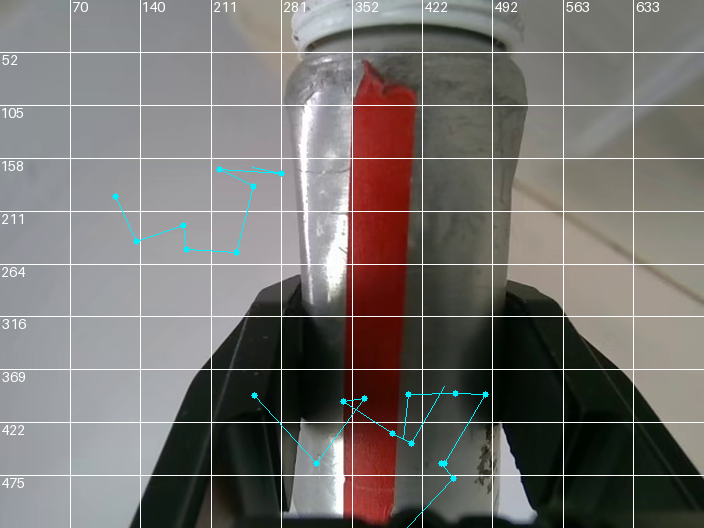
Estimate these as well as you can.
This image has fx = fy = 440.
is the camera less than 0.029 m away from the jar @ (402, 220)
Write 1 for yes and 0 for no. 0
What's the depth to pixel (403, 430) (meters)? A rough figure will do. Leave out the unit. 0.08
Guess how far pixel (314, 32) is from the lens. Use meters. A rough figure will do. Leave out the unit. 0.07
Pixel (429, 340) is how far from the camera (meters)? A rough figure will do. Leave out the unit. 0.07
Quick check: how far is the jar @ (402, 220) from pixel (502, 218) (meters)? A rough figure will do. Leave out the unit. 0.02
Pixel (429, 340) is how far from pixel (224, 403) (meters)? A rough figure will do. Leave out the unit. 0.03
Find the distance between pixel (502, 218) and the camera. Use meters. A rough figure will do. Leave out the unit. 0.07
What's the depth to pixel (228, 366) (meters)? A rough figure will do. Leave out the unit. 0.07
